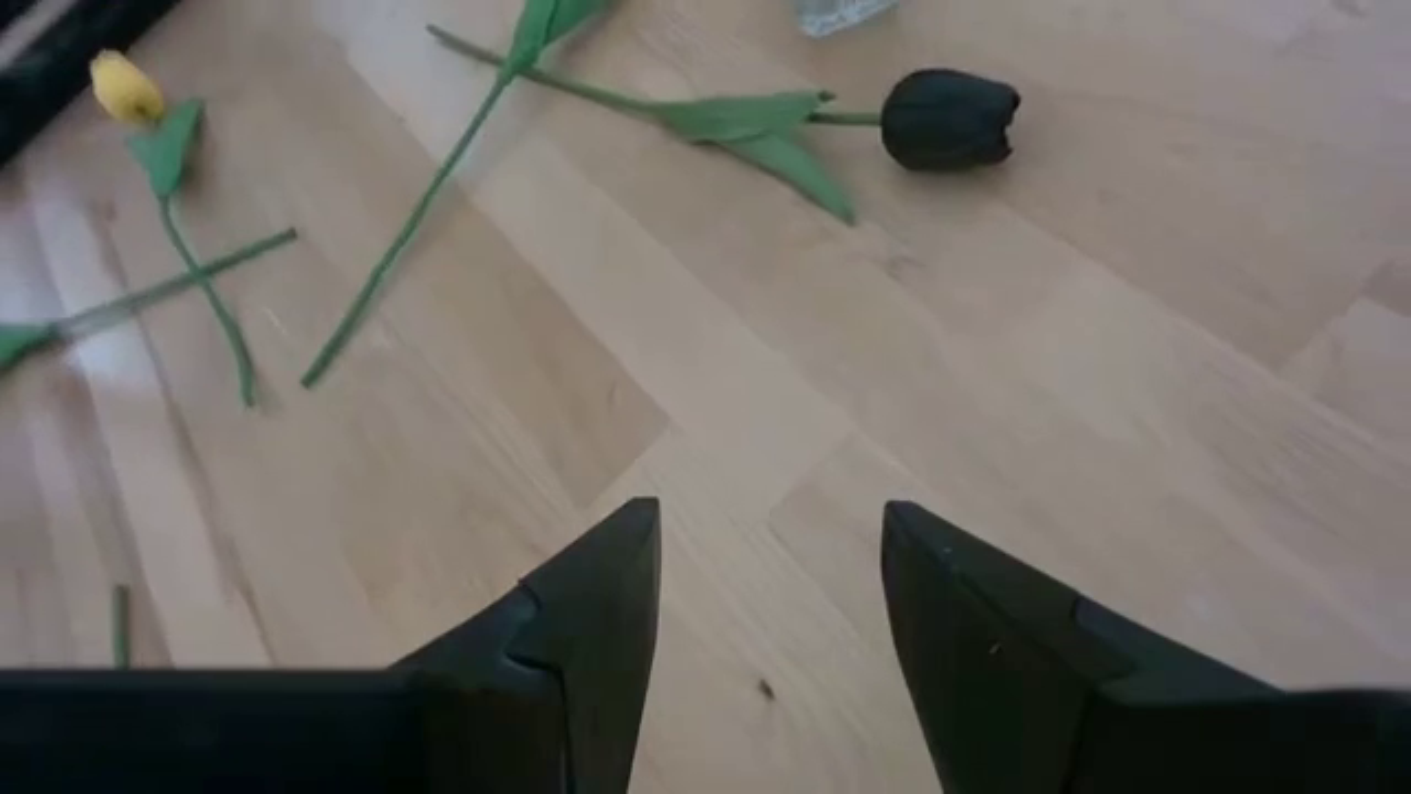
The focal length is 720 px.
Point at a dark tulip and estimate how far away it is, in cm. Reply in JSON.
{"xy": [949, 111], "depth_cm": 24.2}
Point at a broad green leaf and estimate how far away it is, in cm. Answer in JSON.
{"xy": [159, 146], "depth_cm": 44.7}
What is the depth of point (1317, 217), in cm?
21.7
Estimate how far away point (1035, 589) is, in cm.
7.5
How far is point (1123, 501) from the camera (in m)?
0.21
